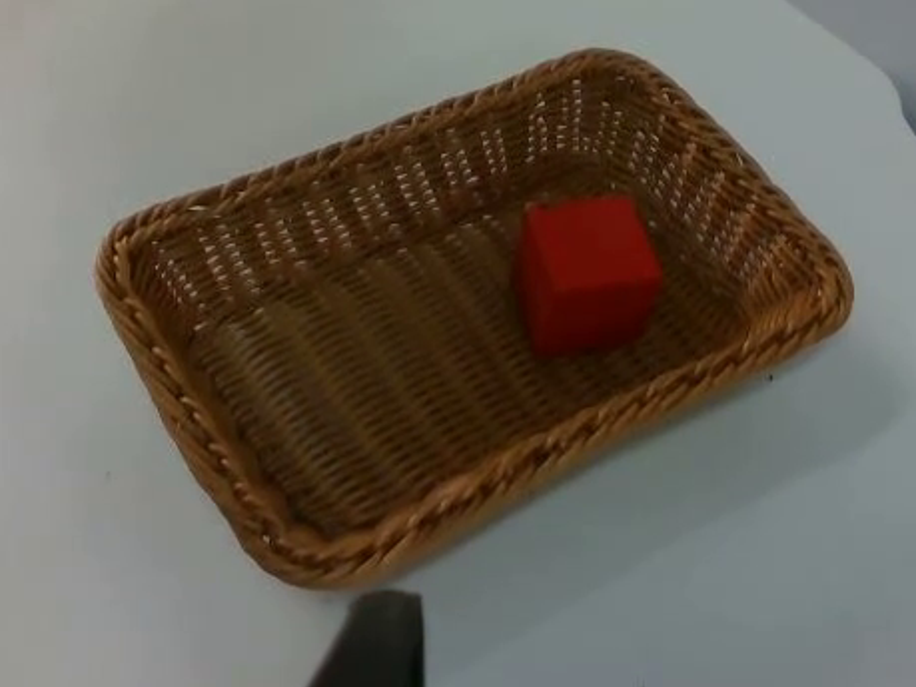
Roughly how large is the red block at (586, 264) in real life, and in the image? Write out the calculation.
Real span ≈ 6.9 cm
Edge pixels: (577, 200), (598, 350)
Span in the image = √((598 - 577)² + (350 - 200)²) = 151 px
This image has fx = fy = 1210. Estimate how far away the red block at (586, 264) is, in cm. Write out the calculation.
Distance from the camera = focal length × real span / span in the image = 1210 × 6.9 / 151 = 55.3 cm
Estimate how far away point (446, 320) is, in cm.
56.4
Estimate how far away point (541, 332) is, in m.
0.540
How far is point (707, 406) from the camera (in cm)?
56.6
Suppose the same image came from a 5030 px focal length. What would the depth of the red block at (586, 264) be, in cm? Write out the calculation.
Distance from the camera = focal length × real span / span in the image = 5030 × 6.9 / 151 = 229.8 cm
